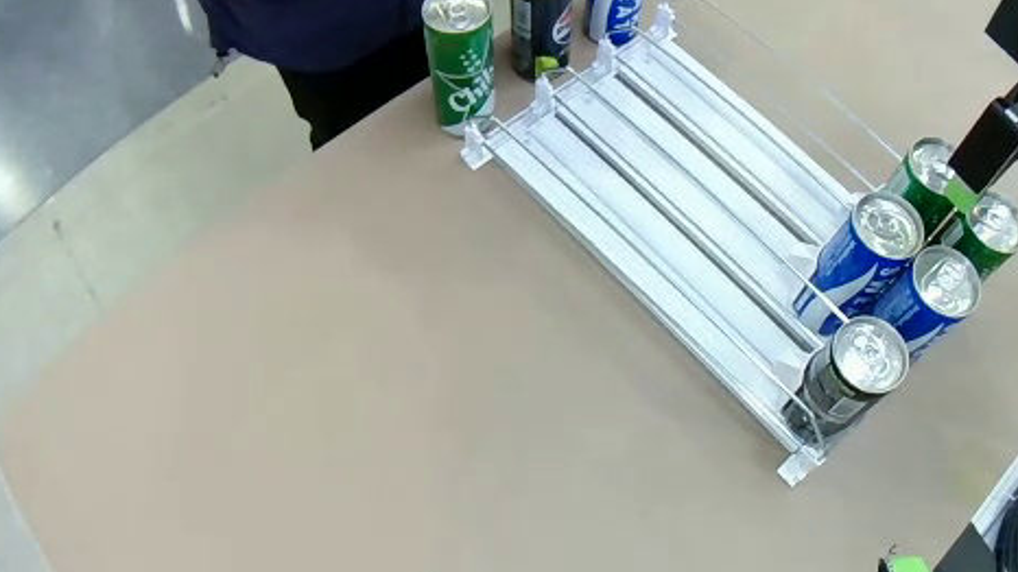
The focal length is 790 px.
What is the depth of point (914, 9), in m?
0.776
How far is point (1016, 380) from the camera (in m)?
0.628
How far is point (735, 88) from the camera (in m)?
0.700
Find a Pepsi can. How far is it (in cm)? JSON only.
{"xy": [877, 241], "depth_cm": 49.1}
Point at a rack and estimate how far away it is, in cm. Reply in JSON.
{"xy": [689, 156], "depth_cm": 66.2}
